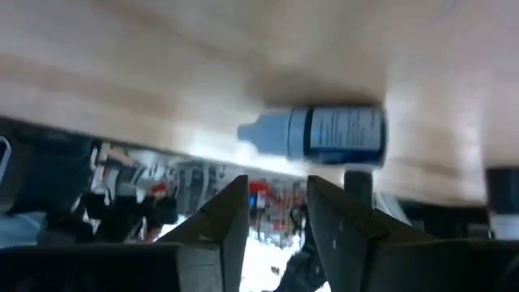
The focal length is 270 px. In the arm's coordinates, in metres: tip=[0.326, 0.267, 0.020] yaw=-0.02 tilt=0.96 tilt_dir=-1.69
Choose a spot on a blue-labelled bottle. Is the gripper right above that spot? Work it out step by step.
Blue-labelled bottle: pixel (319, 135)
Spot straight below the gripper: (290, 134)
Error right in the picture ≈ 0.006 m
Error up in the picture ≈ 0.033 m
Picture right, in the arm's axes = (cos(yaw), sin(yaw)) = (cos(-0.02), sin(-0.02)) = (1.000, -0.020)
Picture up, in the arm's axes = (-sin(yaw), cos(yaw)) = (0.020, 1.000)
Move = error right × picture right + error up × picture up = 0.006 × (1.000, -0.020) + 0.033 × (0.020, 1.000) = (0.007, 0.033) m
New position = tip + move = (0.326, 0.267) + (0.007, 0.033) = (0.333, 0.300) m
Distance to move = √(0.007² + 0.033²) = 0.034 m
Lined up (within 0.02 m)? 0.034 ≥ 0.02, so no
